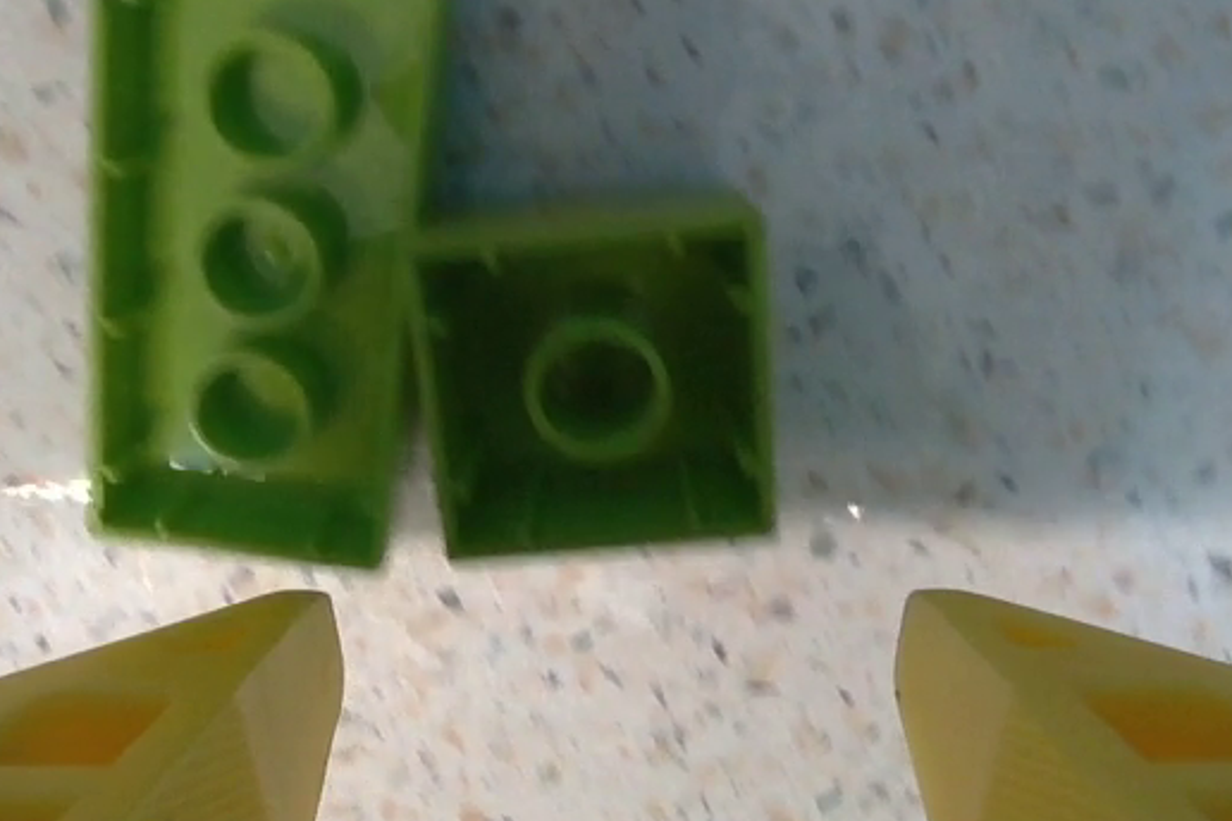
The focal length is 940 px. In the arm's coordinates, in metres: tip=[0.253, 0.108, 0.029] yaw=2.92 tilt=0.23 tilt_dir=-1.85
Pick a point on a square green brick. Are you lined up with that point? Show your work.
Square green brick: pixel (595, 380)
Where the gripper would land: (613, 532)
Gap right in the image ≈ -0.002 m
Gap up in the image ≈ 0.025 m
Image right, in the arm's axes = (cos(yaw), sin(yaw)) = (cos(2.92), sin(2.92)) = (-0.976, 0.220)
Image up, in the arm's axes = (-sin(yaw), cos(yaw)) = (-0.220, -0.976)
Move = gap right × image right + gap up × image up = -0.002 × (-0.976, 0.220) + 0.025 × (-0.220, -0.976) = (-0.004, -0.025) m
Target = tip + move = (0.253, 0.108) + (-0.004, -0.025) = (0.249, 0.083) m
Distance to move = √((-0.004)² + (-0.025)²) = 0.025 m
Lined up (within 0.02 m)? 0.025 ≥ 0.02, so no
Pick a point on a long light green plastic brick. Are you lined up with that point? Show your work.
Long light green plastic brick: pixel (263, 328)
Where the gripper would land: (613, 532)
Gap right in the image ≈ -0.036 m
Gap up in the image ≈ 0.030 m
Image right, in the arm's axes = (cos(yaw), sin(yaw)) = (cos(2.92), sin(2.92)) = (-0.976, 0.220)
Image up, in the arm's axes = (-sin(yaw), cos(yaw)) = (-0.220, -0.976)
Move = gap right × image right + gap up × image up = -0.036 × (-0.976, 0.220) + 0.030 × (-0.220, -0.976) = (0.029, -0.037) m
Target = tip + move = (0.253, 0.108) + (0.029, -0.037) = (0.282, 0.071) m
Distance to move = √(0.029² + (-0.037)²) = 0.047 m
Lined up (within 0.02 m)? 0.047 ≥ 0.02, so no
